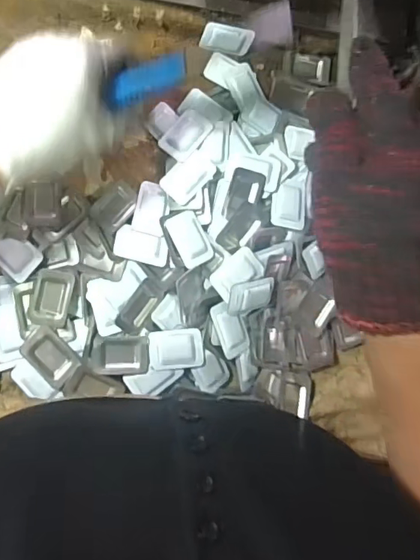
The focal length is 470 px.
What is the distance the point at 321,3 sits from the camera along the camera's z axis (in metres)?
0.34

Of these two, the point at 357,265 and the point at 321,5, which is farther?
the point at 321,5

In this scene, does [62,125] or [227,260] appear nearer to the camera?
[62,125]

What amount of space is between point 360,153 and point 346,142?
0.01m

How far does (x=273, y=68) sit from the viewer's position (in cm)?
37.2

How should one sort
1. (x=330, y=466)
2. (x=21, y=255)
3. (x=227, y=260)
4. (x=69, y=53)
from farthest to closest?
(x=227, y=260), (x=21, y=255), (x=330, y=466), (x=69, y=53)

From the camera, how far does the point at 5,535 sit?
0.21 meters

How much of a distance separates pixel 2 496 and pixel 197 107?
27.7 cm

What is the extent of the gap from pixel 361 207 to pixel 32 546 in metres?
0.23

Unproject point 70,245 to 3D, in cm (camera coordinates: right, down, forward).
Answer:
(-10.2, -2.6, 33.3)

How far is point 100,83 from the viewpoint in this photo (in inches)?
9.66

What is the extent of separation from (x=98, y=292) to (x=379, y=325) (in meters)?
0.18

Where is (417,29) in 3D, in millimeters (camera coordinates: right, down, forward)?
(172, -209, 381)

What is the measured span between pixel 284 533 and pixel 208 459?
0.05 metres

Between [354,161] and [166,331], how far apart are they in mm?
176

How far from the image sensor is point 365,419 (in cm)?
41.9

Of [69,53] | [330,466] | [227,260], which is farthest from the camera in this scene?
[227,260]

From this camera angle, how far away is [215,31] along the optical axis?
0.34 metres

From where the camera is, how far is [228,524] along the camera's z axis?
0.25 metres

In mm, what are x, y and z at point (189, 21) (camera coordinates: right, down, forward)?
(-14, -199, 330)

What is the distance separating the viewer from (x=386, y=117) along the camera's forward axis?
274mm

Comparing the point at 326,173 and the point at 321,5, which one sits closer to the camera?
the point at 326,173

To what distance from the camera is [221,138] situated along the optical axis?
0.35 metres
